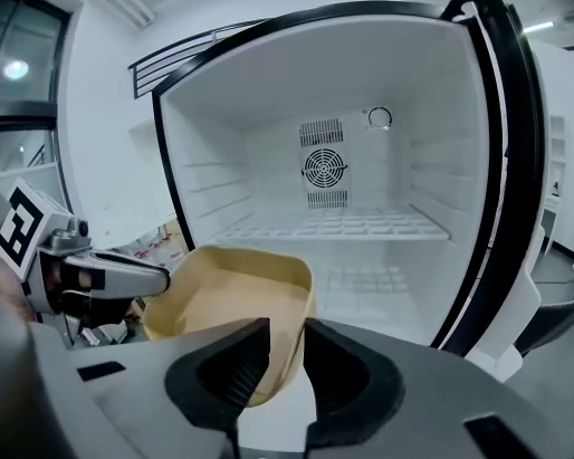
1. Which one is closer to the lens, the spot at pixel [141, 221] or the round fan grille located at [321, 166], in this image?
It's the round fan grille located at [321, 166].
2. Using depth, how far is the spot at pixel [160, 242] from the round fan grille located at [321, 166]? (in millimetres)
Just about 2666 millimetres.
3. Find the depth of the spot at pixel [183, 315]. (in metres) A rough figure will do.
Estimated at 0.16 metres.
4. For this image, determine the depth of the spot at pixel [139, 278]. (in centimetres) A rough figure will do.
Around 12 centimetres.
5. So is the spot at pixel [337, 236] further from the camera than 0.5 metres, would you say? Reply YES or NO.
NO
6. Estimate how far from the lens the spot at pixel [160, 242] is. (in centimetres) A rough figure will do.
Roughly 214 centimetres from the viewpoint.
